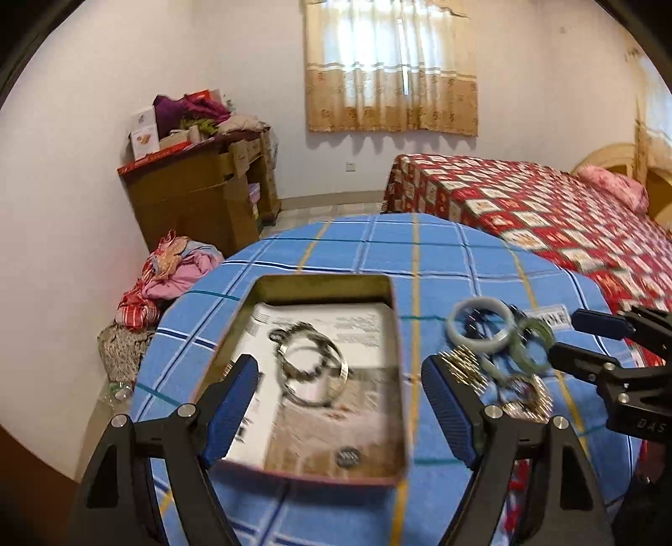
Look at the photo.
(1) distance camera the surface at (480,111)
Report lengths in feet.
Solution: It's roughly 5.4 ft from the lens.
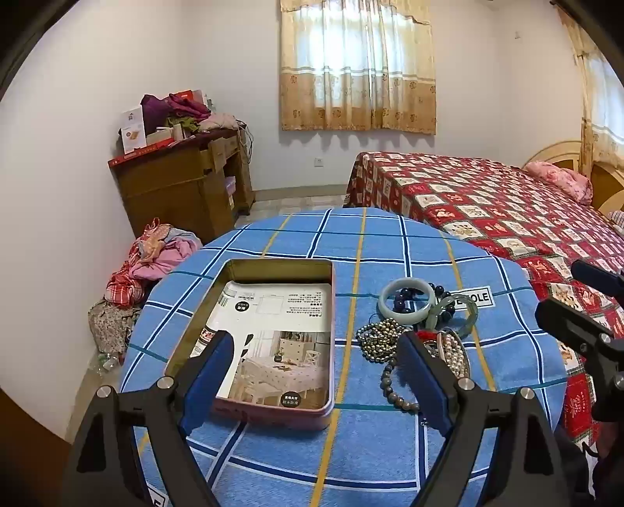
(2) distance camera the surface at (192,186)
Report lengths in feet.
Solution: It's roughly 3.5 ft from the lens.
